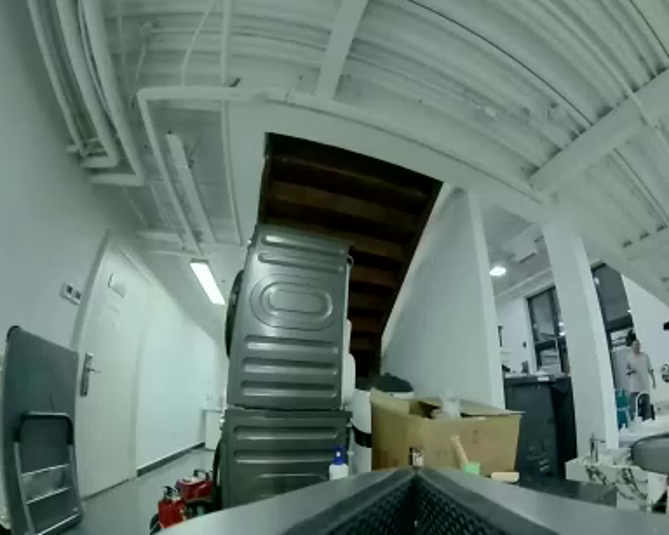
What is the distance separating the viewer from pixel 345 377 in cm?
111.6

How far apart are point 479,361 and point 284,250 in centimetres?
120.9

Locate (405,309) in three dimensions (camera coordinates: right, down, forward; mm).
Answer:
(670, 392, 2458)

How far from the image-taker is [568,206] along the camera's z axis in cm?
180.2

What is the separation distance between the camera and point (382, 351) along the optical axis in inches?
113.22

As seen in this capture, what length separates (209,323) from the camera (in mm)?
5074

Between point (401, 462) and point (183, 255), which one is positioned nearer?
point (401, 462)

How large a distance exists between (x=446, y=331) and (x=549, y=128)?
1649mm

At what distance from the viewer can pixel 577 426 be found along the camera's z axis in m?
1.059

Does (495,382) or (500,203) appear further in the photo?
(500,203)

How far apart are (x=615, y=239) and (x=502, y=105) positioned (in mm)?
2321

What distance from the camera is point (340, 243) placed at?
1396 mm

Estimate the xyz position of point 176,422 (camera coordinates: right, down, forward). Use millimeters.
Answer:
(-2460, 2076, 3375)

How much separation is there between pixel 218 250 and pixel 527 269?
6.550 metres

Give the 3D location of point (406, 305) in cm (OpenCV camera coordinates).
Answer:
(68.3, 35.5, 244.5)

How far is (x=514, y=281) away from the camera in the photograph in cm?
574.5

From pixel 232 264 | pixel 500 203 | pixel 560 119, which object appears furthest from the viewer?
pixel 232 264

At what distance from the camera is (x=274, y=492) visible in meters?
0.823

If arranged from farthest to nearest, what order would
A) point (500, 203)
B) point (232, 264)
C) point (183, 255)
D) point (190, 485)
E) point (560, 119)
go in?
point (232, 264) → point (183, 255) → point (500, 203) → point (560, 119) → point (190, 485)

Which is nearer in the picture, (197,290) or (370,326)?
(370,326)

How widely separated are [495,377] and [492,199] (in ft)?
4.449

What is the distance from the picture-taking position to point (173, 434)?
10.418 ft

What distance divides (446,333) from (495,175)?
118.9 cm
